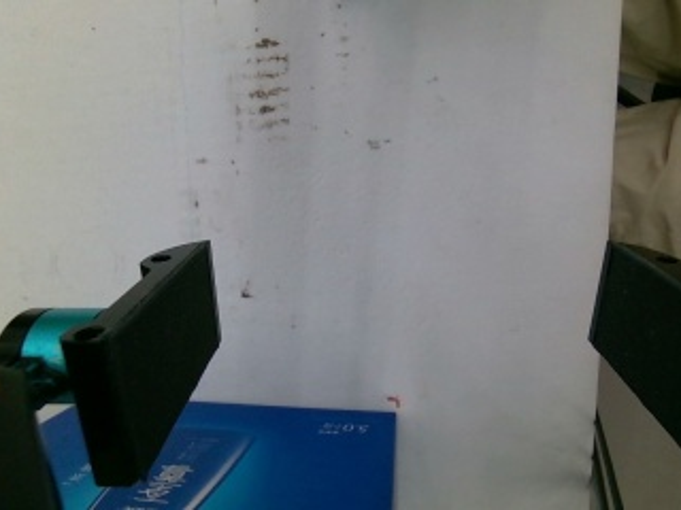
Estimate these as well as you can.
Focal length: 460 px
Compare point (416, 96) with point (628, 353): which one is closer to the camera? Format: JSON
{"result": "point (628, 353)"}
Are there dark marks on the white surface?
Yes, there are dark brownish marks on it.
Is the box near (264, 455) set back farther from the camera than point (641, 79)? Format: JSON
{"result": false}
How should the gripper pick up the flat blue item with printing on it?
Grip it gently by its opposite edges so it isn't crushed or bent.
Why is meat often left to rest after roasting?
Resting lets the juices settle back through the meat so fewer run out when it is cut.
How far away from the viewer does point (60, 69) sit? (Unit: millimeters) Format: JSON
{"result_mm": 350}
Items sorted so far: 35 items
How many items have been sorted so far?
35 items
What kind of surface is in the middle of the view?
A scuffed white flat surface
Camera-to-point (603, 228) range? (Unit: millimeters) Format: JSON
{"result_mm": 308}
